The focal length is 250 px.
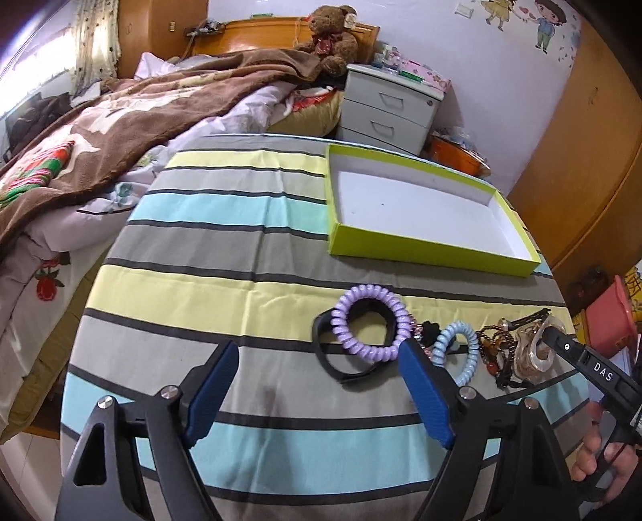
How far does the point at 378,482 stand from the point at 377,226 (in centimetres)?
22.2

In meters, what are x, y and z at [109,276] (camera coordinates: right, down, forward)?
(-0.184, 0.000, 0.162)

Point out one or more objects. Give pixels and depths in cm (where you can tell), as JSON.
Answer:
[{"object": "shallow lime-green box", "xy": [421, 249], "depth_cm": 20.0}, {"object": "black band", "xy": [333, 365]}, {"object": "brown blanket", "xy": [140, 120], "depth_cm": 42.3}, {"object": "striped cloth", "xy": [224, 289], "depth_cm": 17.6}, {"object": "purple coil hair tie", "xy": [361, 345]}, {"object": "pale blue coil hair tie", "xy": [471, 362]}]

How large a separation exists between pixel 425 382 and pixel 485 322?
162mm

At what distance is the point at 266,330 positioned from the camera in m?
0.164

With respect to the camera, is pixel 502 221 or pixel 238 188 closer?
pixel 238 188

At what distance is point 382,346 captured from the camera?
0.552ft

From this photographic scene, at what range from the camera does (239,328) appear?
161mm

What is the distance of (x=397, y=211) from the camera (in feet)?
0.853

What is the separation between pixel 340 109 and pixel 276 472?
116.7cm

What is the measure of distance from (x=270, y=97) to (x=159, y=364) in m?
0.775

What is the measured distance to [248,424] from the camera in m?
0.126

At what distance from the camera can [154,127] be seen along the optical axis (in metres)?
0.417

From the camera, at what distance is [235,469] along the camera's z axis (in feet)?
0.350

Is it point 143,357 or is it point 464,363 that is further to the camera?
point 464,363

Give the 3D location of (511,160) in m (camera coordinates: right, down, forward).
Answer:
(1.140, -0.679, 0.994)

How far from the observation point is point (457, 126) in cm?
103.4

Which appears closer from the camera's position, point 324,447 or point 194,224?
point 324,447
